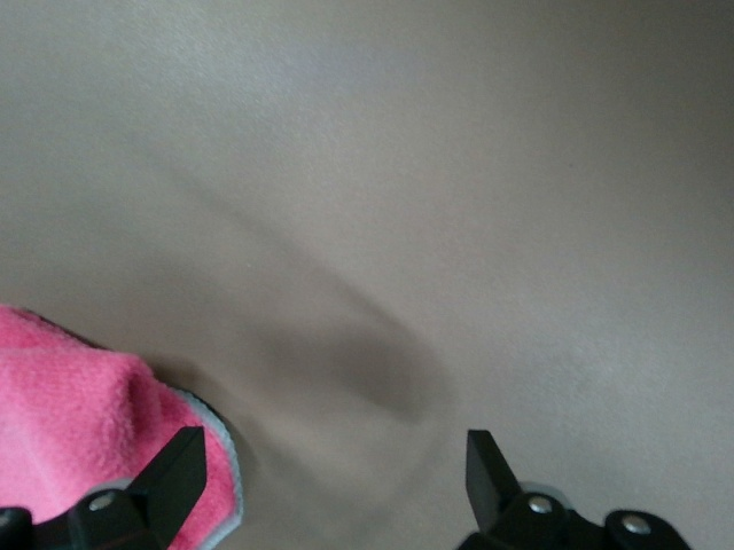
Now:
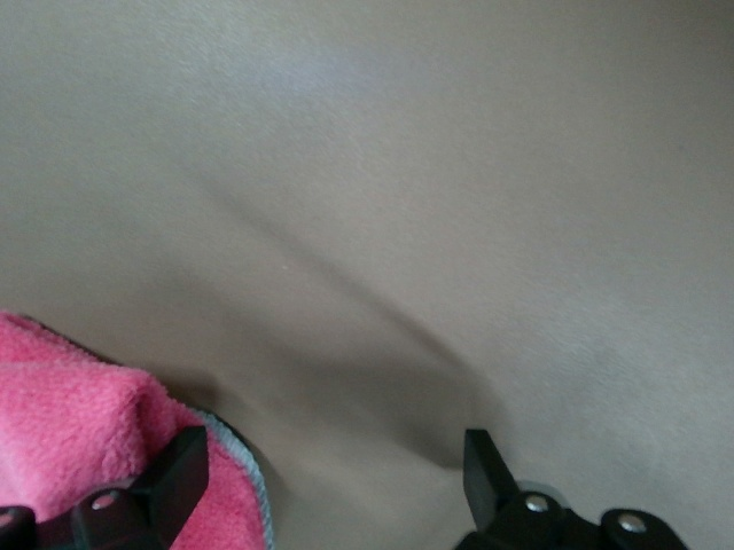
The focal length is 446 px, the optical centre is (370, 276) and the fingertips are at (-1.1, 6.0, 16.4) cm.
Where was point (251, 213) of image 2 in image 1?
[232, 209]
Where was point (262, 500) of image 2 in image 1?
[232, 462]
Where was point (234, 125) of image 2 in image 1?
[222, 124]
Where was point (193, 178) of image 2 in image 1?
[179, 177]
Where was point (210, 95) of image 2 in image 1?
[200, 94]
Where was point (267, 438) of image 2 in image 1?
[239, 410]
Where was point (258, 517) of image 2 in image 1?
[230, 477]
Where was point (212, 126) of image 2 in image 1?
[201, 126]
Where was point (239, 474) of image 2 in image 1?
[212, 442]
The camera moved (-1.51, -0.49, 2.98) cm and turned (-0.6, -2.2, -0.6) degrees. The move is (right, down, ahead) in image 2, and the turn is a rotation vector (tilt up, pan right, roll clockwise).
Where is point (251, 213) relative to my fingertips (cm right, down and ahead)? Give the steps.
Same point in image 1: (232, 209)
Lens distortion: small
Without the rotation = (232, 209) rotated by (0.6, 2.2, 0.6) degrees = (251, 204)
Parallax in y = 204 - 213 = -9 px, too small to triangulate
Depth: about 14.8 cm
Right of the camera = (x - centre x) * depth / focal length = (251 - 370) * 14.8 / 446 = -3.9 cm
Down from the camera = (y - centre y) * depth / focal length = (213 - 276) * 14.8 / 446 = -2.1 cm
From the fingertips = (right, down, depth) - fingertips = (-3.9, -2.1, 14.8) - (-1.1, 6.0, 16.4) = (-2.8, -8.1, -1.6) cm
Would closing now pinch that exact spot? no
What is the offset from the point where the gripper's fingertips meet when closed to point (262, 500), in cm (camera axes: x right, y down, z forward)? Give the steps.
Same point in image 1: (232, 462)
Lens distortion: small
Without the rotation = (232, 462) rotated by (0.6, 2.2, 0.6) degrees = (249, 453)
Parallax in y = 453 - 500 = -47 px
Pixels from centre = 453 - 276 = 177 px
Depth = (focal length * move down - pixels from centre * move ahead) / parallax = (446 * (-0.49) - 177 * 2.98) / (-47) = (-218.54 - 527.46) / (-47) = -746 / (-47) = 15.9 cm
Right of the camera = (x - centre x) * depth / focal length = (262 - 370) * 15.9 / 446 = -3.9 cm
Down from the camera = (y - centre y) * depth / focal length = (500 - 276) * 15.9 / 446 = 8.0 cm
From the fingertips = (right, down, depth) - fingertips = (-3.9, 8.0, 15.9) - (-1.1, 6.0, 16.4) = (-2.8, 2.0, -0.5) cm
Would closing now pinch that exact spot? no
